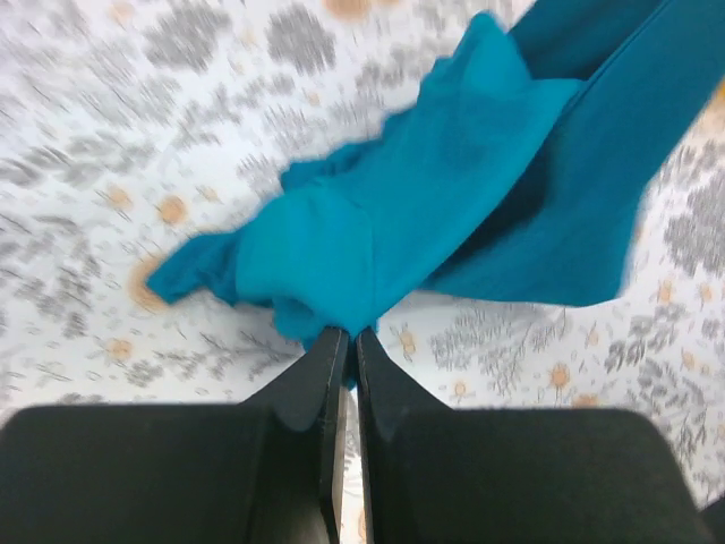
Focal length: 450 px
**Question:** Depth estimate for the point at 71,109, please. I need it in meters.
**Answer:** About 0.323 m.

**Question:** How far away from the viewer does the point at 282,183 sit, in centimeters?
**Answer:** About 34.2 cm.

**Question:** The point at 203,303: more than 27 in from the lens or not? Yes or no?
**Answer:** No.

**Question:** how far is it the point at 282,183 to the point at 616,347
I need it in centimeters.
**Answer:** About 31.6 cm.

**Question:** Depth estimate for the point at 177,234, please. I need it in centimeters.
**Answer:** About 32.4 cm.

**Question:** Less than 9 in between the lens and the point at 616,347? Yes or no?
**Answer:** No.

